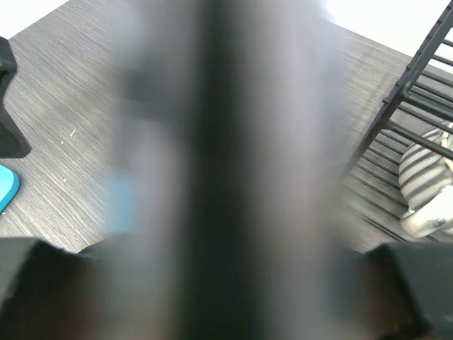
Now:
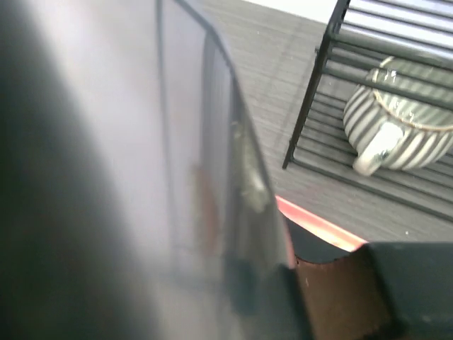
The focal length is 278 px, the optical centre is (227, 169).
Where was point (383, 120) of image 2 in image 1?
[446, 183]
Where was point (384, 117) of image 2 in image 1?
[448, 180]
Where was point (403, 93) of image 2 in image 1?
out of view
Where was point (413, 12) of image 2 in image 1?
out of view
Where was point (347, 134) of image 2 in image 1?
[401, 184]
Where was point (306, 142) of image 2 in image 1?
[352, 180]
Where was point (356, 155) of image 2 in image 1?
[406, 208]
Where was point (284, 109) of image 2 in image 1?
[335, 140]
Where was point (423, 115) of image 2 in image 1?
out of view
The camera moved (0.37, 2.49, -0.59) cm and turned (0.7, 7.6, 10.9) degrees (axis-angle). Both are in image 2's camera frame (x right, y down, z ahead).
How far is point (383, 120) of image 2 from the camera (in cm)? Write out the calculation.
In image 1: (446, 183)
Lens distortion: small
Without the rotation = (446, 183) rotated by (-0.7, -7.6, -10.9) degrees = (391, 150)
Shift in y = 150 - 120 = 30 px
Pixels from centre = 150 - 169 = -19 px
Depth = (focal length * move down - pixels from centre * move ahead) / shift = (278 * 2.49 - (-19) * (-0.59)) / 30 = (692.22 - 11.21) / 30 = 681.01 / 30 = 22.7 cm
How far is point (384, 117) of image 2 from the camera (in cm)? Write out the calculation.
In image 1: (448, 180)
Lens distortion: small
Without the rotation = (448, 180) rotated by (-0.7, -7.6, -10.9) degrees = (392, 147)
Shift in y = 147 - 117 = 30 px
Pixels from centre = 147 - 169 = -22 px
Depth = (focal length * move down - pixels from centre * move ahead) / shift = (278 * 2.49 - (-22) * (-0.59)) / 30 = (692.22 - 12.98) / 30 = 679.24 / 30 = 22.6 cm
